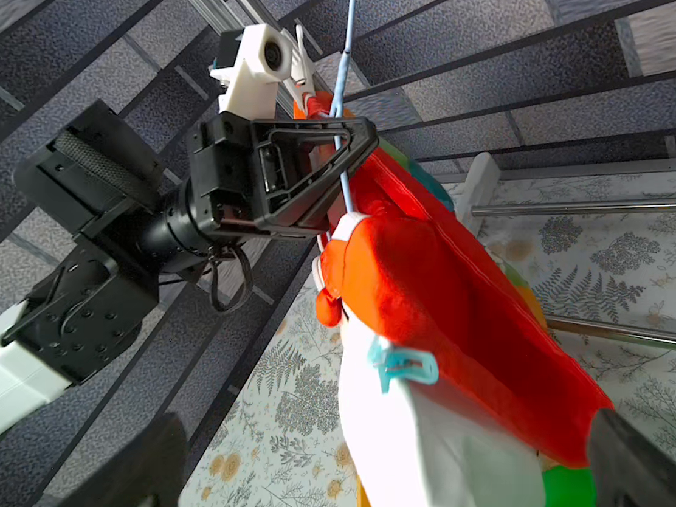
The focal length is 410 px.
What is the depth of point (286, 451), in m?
0.62
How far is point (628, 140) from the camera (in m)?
0.59
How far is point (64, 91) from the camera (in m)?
0.63
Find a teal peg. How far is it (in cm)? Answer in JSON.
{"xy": [401, 366], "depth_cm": 21.5}
